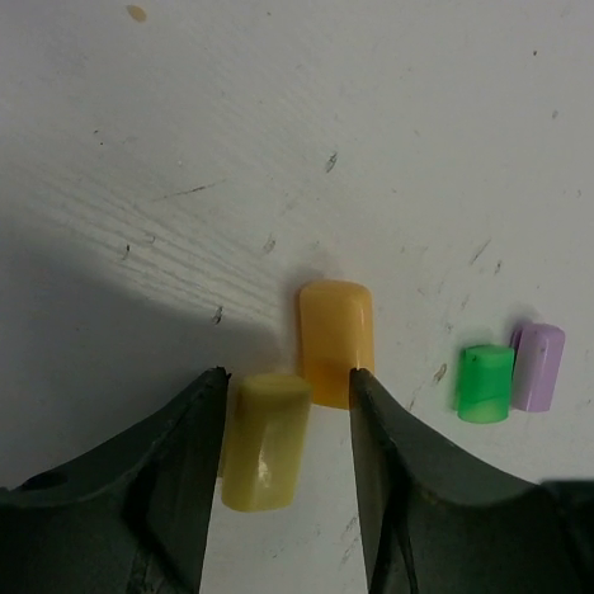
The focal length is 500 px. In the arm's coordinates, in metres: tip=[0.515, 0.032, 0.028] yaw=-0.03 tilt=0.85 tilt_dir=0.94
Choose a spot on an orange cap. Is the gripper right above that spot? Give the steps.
Orange cap: pixel (334, 334)
Spot straight below the gripper: (284, 369)
Error right in the image ≈ 0.015 m
Error up in the image ≈ 0.010 m
Image right, in the arm's axes = (cos(yaw), sin(yaw)) = (cos(-0.03), sin(-0.03)) = (1.000, -0.030)
Image up, in the arm's axes = (-sin(yaw), cos(yaw)) = (0.030, 1.000)
Move = error right × image right + error up × image up = 0.015 × (1.000, -0.030) + 0.010 × (0.030, 1.000) = (0.015, 0.010) m
Goal = tip + move = (0.515, 0.032) + (0.015, 0.010) = (0.530, 0.042) m
Length of the move = √(0.015² + 0.010²) = 0.018 m
Lined up (within 0.02 m)? 0.018 < 0.02, so yes
